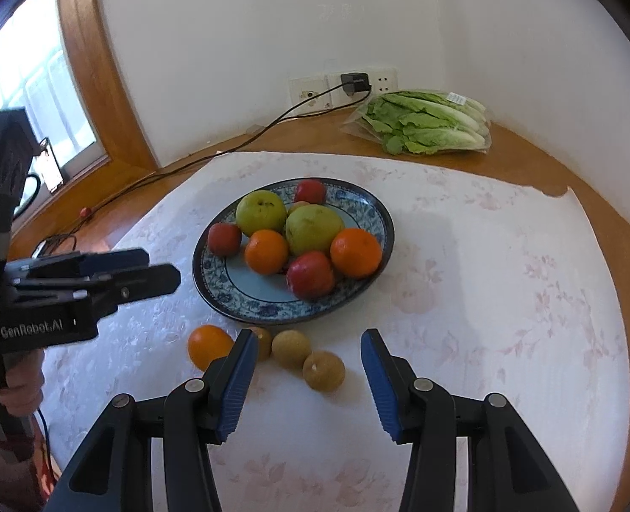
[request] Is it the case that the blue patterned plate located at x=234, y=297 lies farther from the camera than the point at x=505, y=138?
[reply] No.
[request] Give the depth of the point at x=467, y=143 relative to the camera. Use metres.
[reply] 0.295 m.
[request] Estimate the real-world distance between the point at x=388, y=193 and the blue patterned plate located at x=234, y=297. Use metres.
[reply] 0.191 m.
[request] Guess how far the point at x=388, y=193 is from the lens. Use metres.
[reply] 0.272 m.
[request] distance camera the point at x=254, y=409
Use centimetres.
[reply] 14.0 cm.
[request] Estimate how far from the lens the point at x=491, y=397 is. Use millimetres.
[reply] 62 mm.
